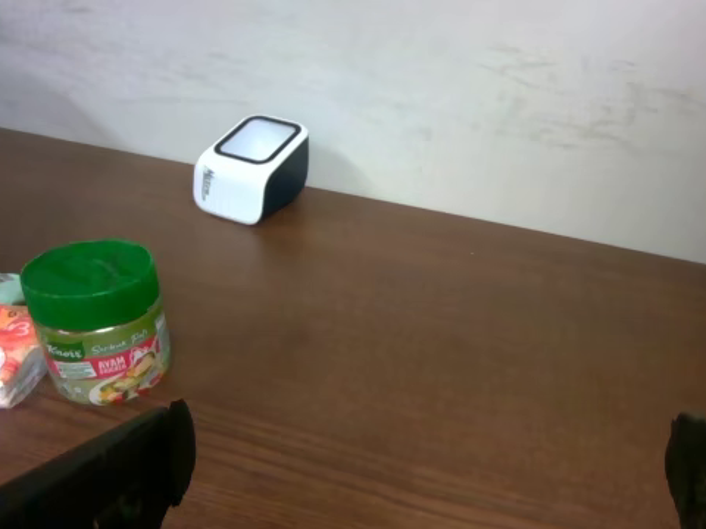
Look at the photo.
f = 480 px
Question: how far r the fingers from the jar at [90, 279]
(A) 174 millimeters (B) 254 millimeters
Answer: B

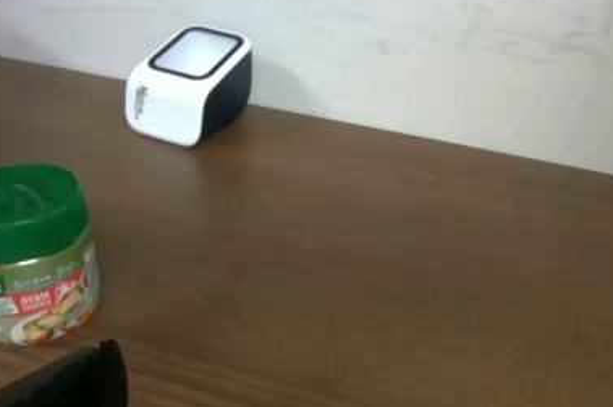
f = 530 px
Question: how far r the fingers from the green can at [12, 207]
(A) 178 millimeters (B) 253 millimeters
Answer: B

